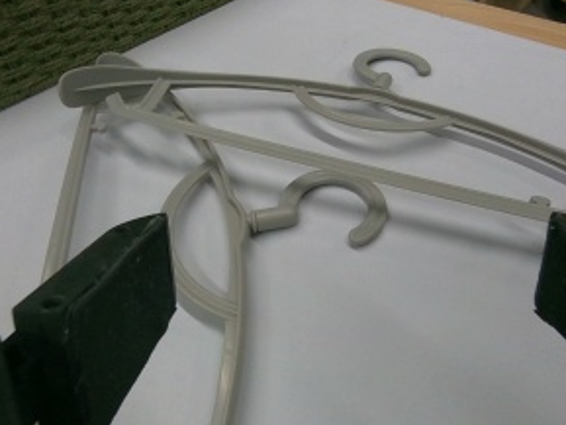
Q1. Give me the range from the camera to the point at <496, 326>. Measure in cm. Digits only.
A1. 19.5

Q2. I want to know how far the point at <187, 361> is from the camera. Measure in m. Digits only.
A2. 0.204

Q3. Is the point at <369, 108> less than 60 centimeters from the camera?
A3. yes

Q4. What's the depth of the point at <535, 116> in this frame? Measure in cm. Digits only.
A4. 29.0

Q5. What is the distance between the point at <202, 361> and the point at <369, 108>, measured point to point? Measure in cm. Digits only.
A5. 21.6

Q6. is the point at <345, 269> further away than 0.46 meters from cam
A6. no

